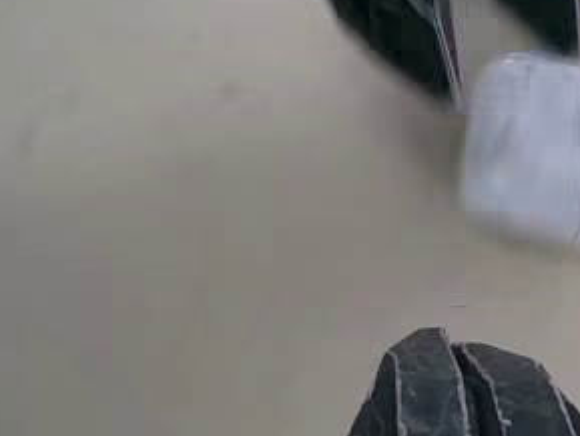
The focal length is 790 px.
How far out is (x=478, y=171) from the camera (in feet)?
0.651

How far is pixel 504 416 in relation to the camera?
0.069 meters

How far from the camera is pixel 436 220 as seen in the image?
193mm

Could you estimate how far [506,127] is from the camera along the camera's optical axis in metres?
0.203

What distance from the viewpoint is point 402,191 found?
0.646 ft

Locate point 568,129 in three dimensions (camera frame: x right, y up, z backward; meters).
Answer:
(0.074, 0.024, -0.202)

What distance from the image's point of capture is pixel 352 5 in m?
0.169

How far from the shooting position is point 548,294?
0.184 meters

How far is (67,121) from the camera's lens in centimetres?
21.1

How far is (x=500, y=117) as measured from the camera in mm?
205
